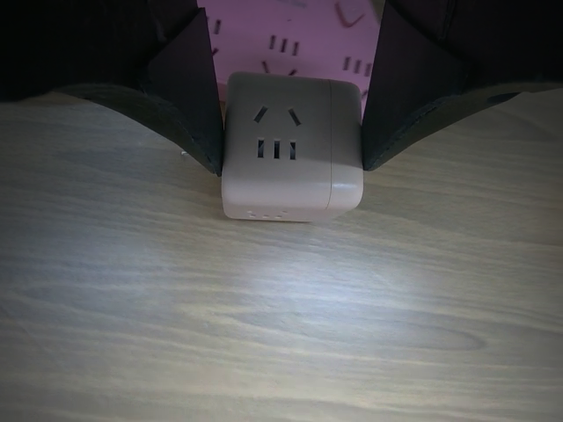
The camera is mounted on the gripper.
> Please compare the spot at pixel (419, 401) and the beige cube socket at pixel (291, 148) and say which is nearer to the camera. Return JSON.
{"answer": "beige cube socket at pixel (291, 148)"}
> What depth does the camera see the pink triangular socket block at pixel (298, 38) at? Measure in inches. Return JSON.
{"answer_in": 7.3}
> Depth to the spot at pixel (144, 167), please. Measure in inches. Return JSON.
{"answer_in": 7.7}
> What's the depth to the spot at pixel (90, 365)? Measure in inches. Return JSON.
{"answer_in": 6.8}
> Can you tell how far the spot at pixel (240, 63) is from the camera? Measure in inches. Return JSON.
{"answer_in": 7.1}
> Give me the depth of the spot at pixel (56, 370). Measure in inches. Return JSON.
{"answer_in": 6.7}
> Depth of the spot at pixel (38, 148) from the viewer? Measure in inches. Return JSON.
{"answer_in": 7.3}
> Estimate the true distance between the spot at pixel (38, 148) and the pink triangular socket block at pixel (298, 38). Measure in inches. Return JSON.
{"answer_in": 6.0}
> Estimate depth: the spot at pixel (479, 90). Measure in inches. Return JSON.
{"answer_in": 2.6}
